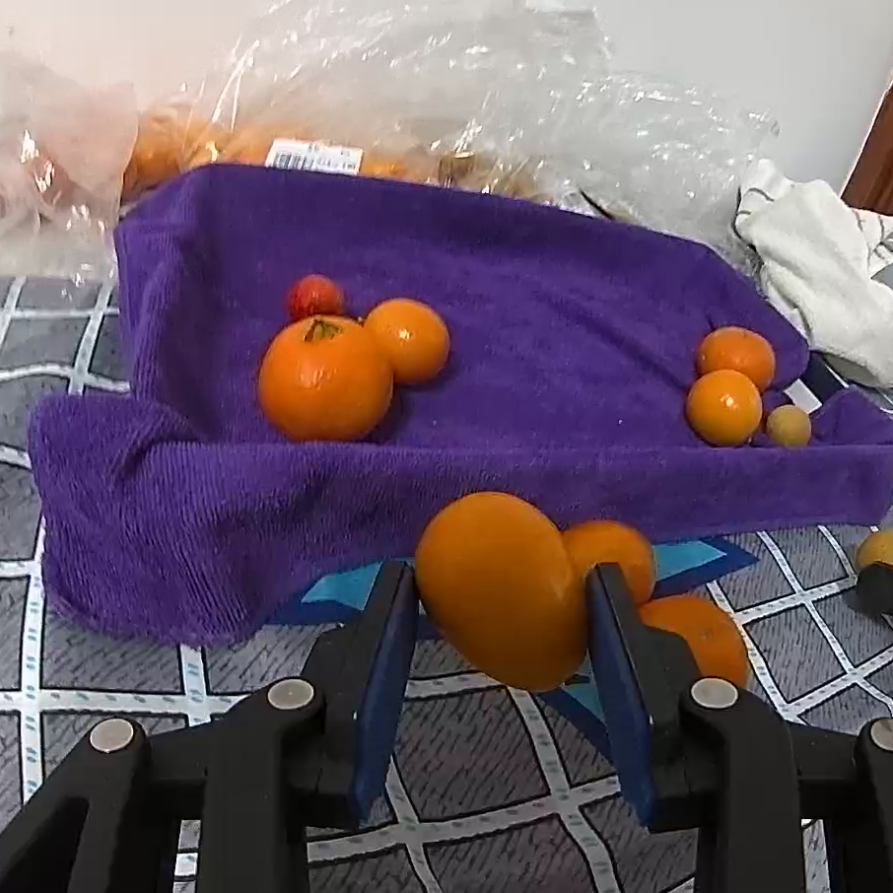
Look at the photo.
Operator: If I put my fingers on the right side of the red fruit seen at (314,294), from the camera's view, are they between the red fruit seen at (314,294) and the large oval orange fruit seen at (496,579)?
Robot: Yes
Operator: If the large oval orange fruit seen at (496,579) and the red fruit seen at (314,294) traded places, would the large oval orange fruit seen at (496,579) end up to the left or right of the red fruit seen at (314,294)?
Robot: Left
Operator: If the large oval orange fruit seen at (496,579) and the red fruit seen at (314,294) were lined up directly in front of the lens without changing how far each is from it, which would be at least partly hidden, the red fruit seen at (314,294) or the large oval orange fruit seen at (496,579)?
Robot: The red fruit
